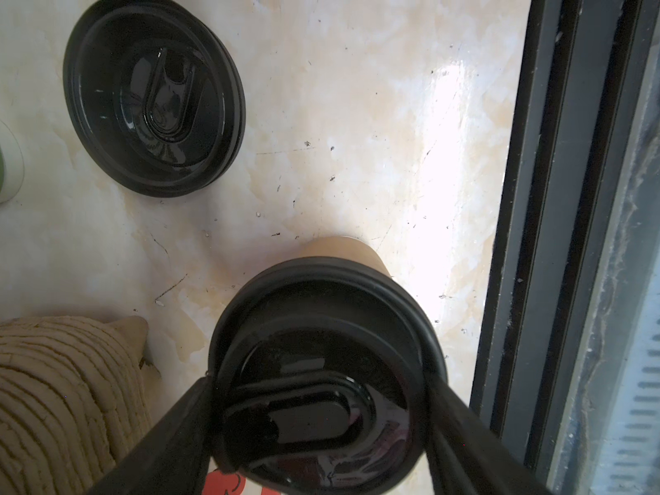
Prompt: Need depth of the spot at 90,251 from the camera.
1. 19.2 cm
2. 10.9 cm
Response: 1

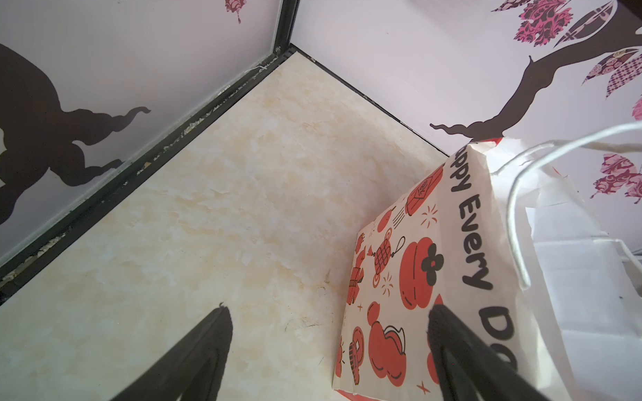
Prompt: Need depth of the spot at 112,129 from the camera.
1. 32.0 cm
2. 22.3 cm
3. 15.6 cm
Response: 1

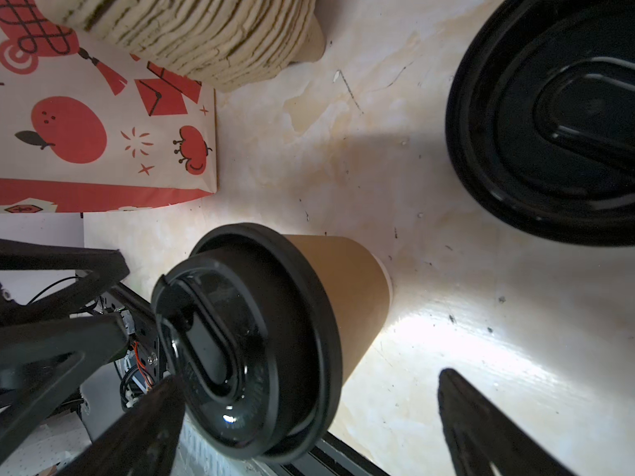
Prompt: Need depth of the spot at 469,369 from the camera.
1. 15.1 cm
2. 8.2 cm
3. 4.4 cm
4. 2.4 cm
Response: 1

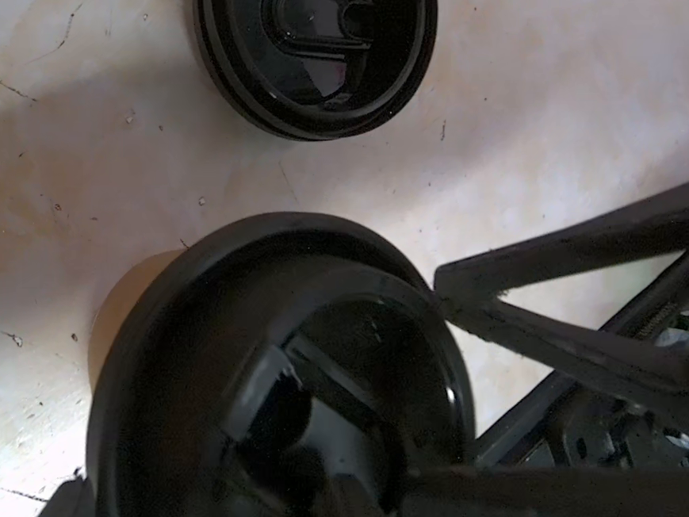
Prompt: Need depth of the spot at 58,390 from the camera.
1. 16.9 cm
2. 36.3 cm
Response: 1

